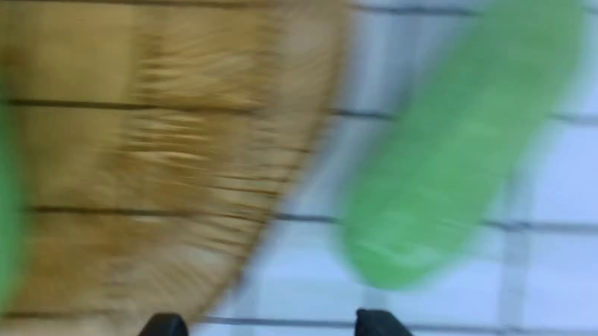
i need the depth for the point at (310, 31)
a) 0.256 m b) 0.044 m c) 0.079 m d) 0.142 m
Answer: a
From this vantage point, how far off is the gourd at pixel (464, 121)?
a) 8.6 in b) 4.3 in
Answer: a
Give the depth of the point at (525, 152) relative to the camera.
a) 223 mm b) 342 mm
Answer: a
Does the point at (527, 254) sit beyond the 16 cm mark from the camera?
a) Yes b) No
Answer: a
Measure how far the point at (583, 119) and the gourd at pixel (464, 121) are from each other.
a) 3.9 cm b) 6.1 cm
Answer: b
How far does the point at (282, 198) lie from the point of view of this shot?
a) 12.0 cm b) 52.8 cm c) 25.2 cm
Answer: c
